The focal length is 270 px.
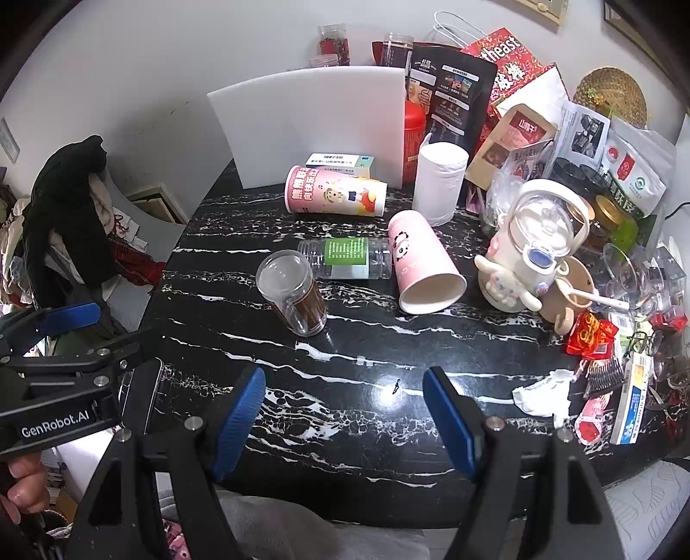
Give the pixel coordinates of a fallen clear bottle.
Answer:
(345,259)

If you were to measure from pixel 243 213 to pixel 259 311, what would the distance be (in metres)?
0.24

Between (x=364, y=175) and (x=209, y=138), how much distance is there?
0.58 metres

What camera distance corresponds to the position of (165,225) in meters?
0.90

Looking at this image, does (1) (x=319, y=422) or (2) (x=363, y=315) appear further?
(2) (x=363, y=315)

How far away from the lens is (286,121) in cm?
38.8

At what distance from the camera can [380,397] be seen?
0.31 meters

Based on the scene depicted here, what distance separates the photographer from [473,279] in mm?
374

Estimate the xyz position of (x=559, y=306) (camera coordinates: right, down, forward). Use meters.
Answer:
(0.304, 0.013, 0.280)

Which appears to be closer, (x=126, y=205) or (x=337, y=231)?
(x=337, y=231)

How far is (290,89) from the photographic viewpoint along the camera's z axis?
0.32m

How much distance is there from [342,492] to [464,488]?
0.498 ft

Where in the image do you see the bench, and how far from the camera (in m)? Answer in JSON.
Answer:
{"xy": [345, 388], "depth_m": 0.322}

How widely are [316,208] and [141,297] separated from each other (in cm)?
80.5

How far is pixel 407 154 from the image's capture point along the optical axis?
1.376ft

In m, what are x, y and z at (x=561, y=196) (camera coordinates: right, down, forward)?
(0.219, -0.103, 0.184)

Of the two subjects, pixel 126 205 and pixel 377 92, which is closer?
pixel 377 92

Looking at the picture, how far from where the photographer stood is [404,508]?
23.8 cm

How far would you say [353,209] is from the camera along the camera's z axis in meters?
0.42
